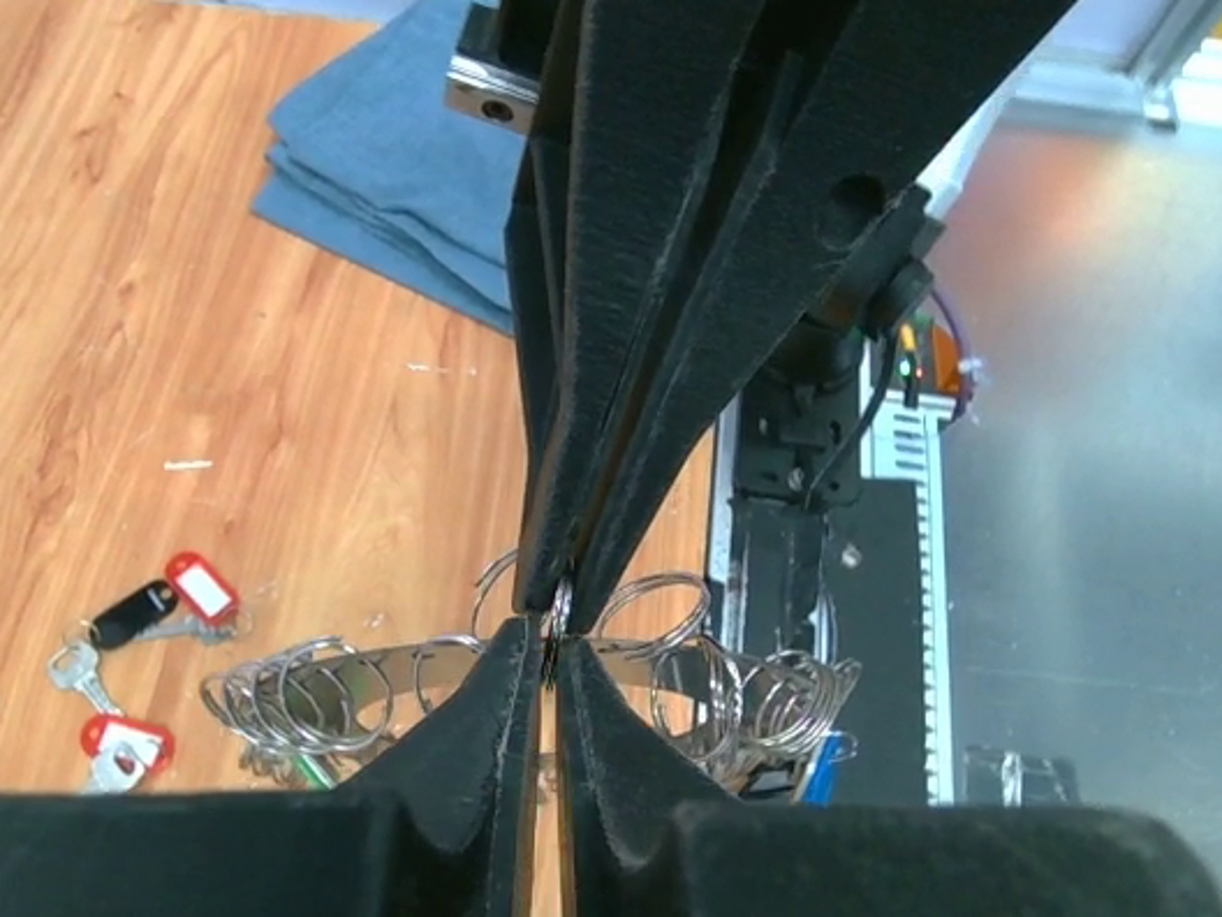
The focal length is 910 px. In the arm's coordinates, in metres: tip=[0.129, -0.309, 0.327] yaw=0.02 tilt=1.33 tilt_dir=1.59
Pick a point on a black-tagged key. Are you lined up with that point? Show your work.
Black-tagged key: pixel (146, 605)
Where the gripper would land if it went straight down: (549, 857)
Offset right in the picture ≈ -0.213 m
Offset up in the picture ≈ 0.117 m
Picture right, in the arm's axes = (cos(yaw), sin(yaw)) = (cos(0.02), sin(0.02)) = (1.000, 0.020)
Picture up, in the arm's axes = (-sin(yaw), cos(yaw)) = (-0.020, 1.000)
Move = offset right × picture right + offset up × picture up = -0.213 × (1.000, 0.020) + 0.117 × (-0.020, 1.000) = (-0.215, 0.113) m
New position = tip + move = (0.129, -0.309) + (-0.215, 0.113) = (-0.086, -0.196) m
Distance to move = √((-0.215)² + 0.113²) = 0.243 m
Lined up (within 0.02 m)? 0.243 ≥ 0.02, so no
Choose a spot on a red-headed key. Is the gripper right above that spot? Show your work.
Red-headed key: pixel (193, 575)
Where the gripper would land if it went straight down: (549, 857)
Offset right in the picture ≈ -0.192 m
Offset up in the picture ≈ 0.135 m
Picture right, in the arm's axes = (cos(yaw), sin(yaw)) = (cos(0.02), sin(0.02)) = (1.000, 0.020)
Picture up, in the arm's axes = (-sin(yaw), cos(yaw)) = (-0.020, 1.000)
Move = offset right × picture right + offset up × picture up = -0.192 × (1.000, 0.020) + 0.135 × (-0.020, 1.000) = (-0.195, 0.131) m
New position = tip + move = (0.129, -0.309) + (-0.195, 0.131) = (-0.066, -0.178) m
Distance to move = √((-0.195)² + 0.131²) = 0.235 m
Lined up (within 0.02 m)? 0.235 ≥ 0.02, so no
